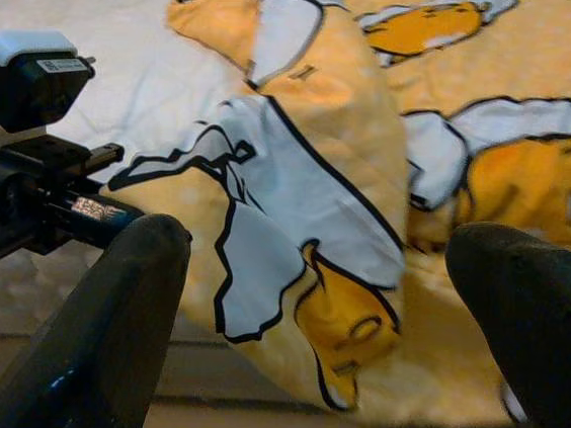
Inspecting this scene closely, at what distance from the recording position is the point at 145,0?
0.700m

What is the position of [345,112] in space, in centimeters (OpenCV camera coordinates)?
(4.9, -8.1, 33.1)

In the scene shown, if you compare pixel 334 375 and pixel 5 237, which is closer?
pixel 5 237

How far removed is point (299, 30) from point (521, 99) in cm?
21.7

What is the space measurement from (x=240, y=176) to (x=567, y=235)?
0.283m

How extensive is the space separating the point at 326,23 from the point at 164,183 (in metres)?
0.244

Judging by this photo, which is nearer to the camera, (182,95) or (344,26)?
(344,26)

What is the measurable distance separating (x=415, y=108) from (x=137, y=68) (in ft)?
1.158

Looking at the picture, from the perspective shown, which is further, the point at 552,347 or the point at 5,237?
the point at 5,237

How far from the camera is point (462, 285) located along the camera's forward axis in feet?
0.316

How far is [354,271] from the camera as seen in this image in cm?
33.8

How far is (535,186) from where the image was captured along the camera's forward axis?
34.3 cm

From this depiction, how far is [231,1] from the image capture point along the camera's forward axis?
21.53 inches

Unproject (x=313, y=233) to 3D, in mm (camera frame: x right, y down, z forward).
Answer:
(22, 16, 332)

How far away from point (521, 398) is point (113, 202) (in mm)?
211

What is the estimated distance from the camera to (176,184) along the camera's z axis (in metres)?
0.243

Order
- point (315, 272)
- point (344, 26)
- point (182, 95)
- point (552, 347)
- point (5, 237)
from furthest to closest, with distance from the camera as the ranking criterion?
point (182, 95)
point (344, 26)
point (315, 272)
point (5, 237)
point (552, 347)

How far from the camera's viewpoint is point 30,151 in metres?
0.229

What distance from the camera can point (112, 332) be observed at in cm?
6.3

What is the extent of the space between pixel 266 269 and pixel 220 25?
376 millimetres

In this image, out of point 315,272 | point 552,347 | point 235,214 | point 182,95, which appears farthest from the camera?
point 182,95

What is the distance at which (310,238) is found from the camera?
1.085 ft

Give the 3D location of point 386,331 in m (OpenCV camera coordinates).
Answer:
(0.086, 0.101, 0.357)
